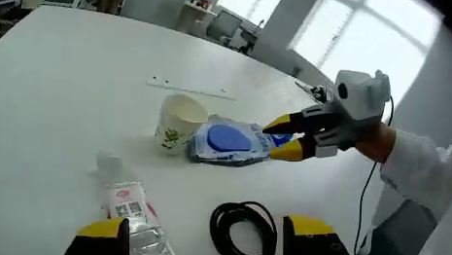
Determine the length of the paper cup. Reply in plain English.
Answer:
Maybe 0.091 meters.
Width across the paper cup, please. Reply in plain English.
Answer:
The paper cup: about 0.059 meters.
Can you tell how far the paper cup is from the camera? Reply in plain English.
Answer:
Looks like 0.285 meters.
